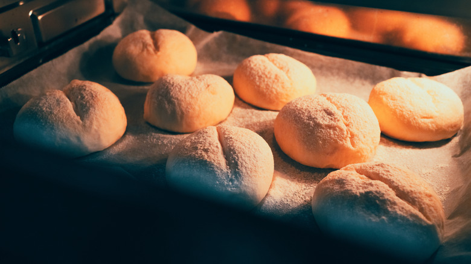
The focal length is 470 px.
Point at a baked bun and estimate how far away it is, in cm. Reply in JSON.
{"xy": [381, 210], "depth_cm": 31.0}
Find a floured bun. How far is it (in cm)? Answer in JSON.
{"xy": [71, 120], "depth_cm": 39.1}
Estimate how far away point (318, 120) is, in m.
0.384
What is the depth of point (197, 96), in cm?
42.6
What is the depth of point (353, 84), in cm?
48.5
